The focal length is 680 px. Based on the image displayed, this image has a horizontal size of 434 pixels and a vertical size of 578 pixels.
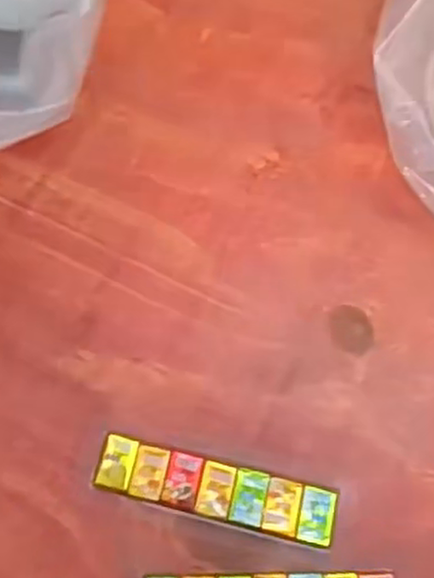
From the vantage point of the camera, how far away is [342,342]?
39.0cm

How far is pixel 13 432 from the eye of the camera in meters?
0.364

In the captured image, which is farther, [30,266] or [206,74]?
[206,74]

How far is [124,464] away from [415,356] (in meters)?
0.171

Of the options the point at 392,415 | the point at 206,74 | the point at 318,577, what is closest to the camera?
the point at 318,577

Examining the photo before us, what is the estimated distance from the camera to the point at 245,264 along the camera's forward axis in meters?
0.404

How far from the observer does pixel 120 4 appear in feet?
1.519

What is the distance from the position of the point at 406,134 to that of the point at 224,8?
0.177 meters

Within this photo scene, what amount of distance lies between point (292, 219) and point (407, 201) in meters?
0.071

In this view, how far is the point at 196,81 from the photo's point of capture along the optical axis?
45.2cm

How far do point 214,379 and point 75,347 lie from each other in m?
0.080

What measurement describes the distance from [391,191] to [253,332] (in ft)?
0.415

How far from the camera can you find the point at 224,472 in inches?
14.02

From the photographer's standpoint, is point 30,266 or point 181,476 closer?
point 181,476

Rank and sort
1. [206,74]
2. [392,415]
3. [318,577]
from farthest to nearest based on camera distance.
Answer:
[206,74] > [392,415] > [318,577]

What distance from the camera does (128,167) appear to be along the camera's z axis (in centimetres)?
42.3

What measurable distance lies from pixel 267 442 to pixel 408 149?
183 millimetres

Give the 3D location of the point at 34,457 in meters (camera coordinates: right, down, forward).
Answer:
(-0.097, 0.088, 0.361)

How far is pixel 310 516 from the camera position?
34.9 centimetres

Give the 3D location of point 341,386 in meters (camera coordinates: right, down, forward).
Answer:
(0.068, 0.053, 0.382)

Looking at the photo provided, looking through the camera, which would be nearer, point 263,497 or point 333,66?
point 263,497

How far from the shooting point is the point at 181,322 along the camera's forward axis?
0.388 m

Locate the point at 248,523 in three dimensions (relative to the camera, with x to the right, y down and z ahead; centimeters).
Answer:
(1.5, 11.5, 34.5)
